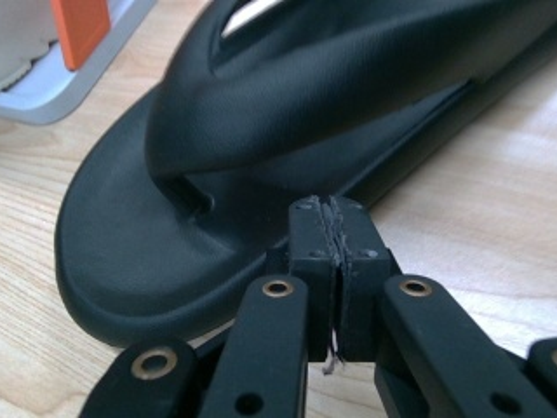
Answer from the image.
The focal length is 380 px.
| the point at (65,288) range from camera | 13.9 cm |
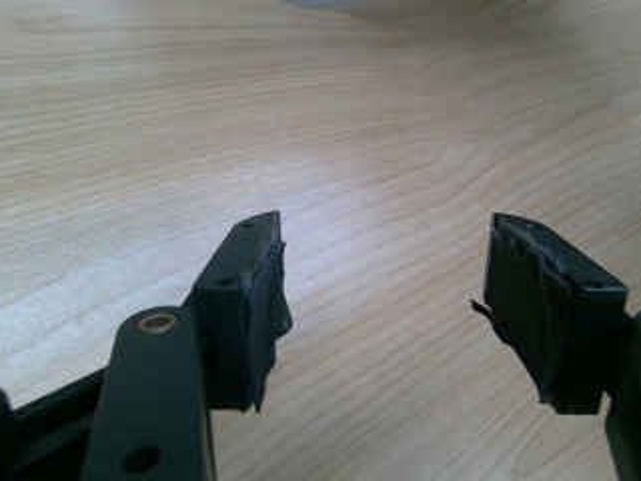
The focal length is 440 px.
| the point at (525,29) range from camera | 27.1 cm |
